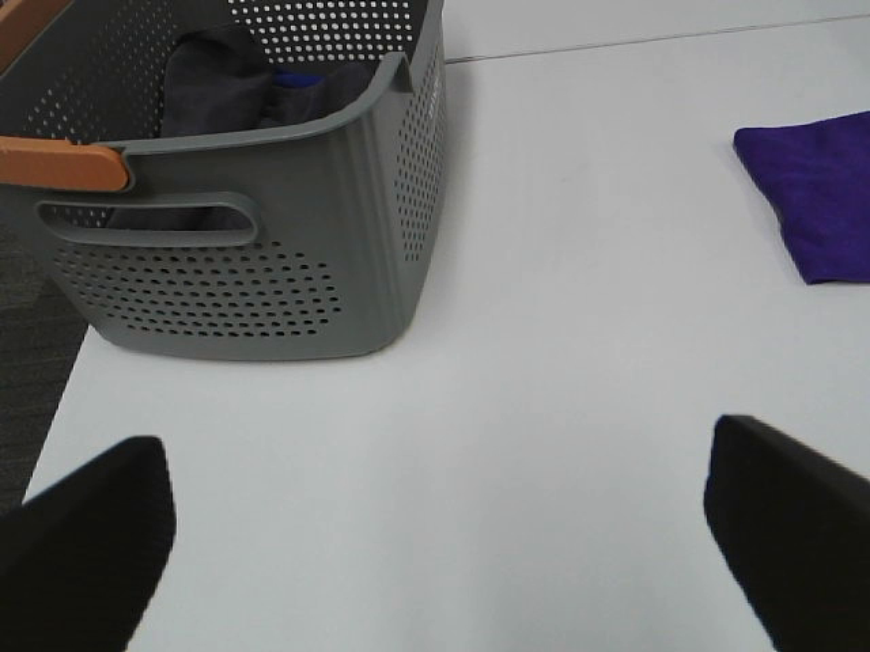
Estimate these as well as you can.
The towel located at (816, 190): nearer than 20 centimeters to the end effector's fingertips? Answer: no
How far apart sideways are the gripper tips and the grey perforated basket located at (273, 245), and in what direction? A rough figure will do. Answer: left: 8 centimeters
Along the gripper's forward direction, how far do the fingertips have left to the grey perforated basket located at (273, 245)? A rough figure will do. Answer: 22 centimeters
